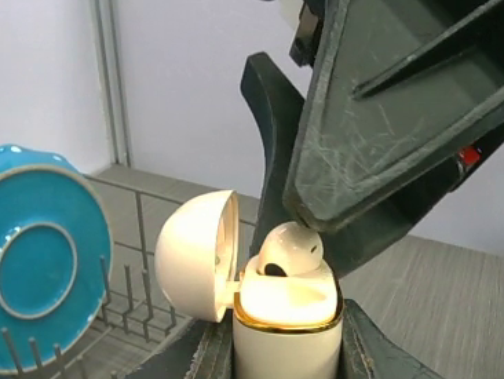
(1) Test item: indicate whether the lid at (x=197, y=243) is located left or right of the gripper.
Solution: left
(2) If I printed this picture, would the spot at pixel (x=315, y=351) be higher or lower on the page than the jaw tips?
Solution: Lower
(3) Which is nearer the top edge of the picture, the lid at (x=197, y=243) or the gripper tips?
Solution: The lid at (x=197, y=243)
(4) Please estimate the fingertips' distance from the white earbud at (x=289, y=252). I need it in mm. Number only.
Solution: 32
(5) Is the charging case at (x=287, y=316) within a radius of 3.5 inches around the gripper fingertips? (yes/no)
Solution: Yes
